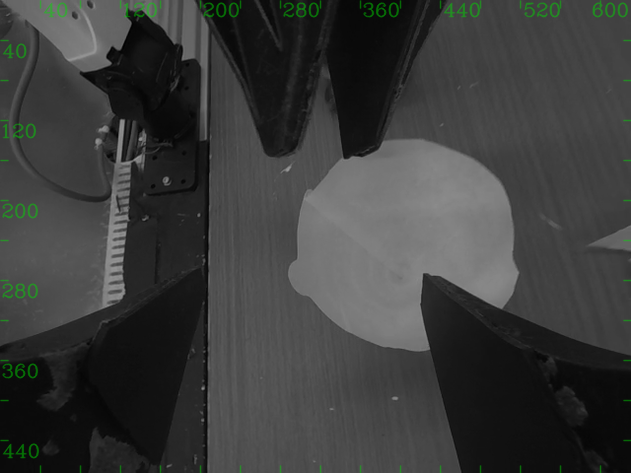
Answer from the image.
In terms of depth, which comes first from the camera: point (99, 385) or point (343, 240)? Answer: Pretty sure it's point (99, 385).
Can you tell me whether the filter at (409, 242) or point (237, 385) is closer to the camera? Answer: The filter at (409, 242) is closest.
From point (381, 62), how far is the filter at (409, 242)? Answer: The distance is about 8.5 cm.
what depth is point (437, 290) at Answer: Somewhere near 12.9 cm.
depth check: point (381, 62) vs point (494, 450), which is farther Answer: That's point (381, 62).
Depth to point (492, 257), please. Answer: Looks like 18.2 cm.
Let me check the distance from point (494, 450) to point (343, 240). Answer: 12.1 cm or so.
